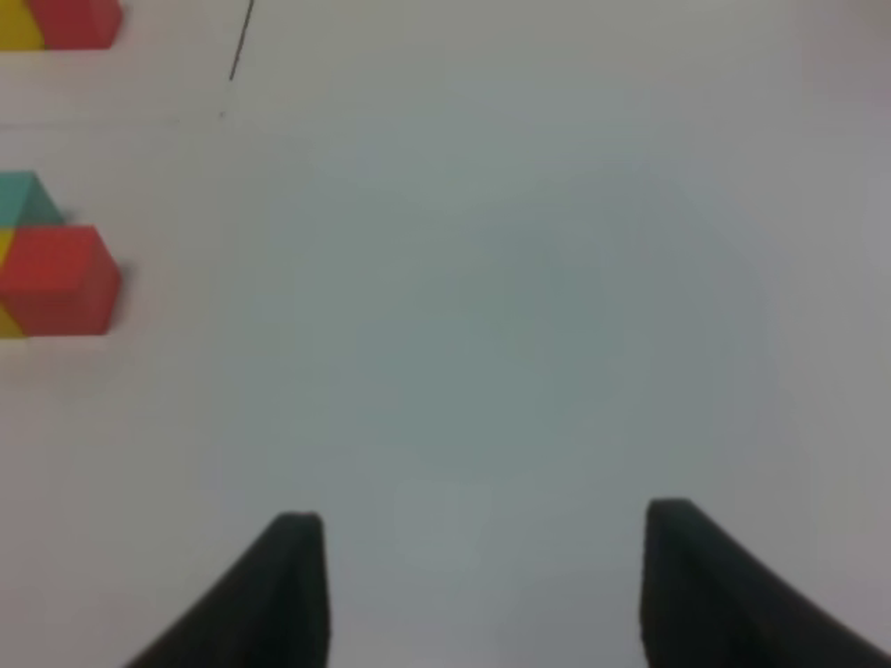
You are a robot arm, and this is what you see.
I need to move sideways to line up with the red cube at x=57, y=279, and the move is 178 mm to the left.
Along the tool axis, the red cube at x=57, y=279 sits beyond the tool tip by 290 mm.
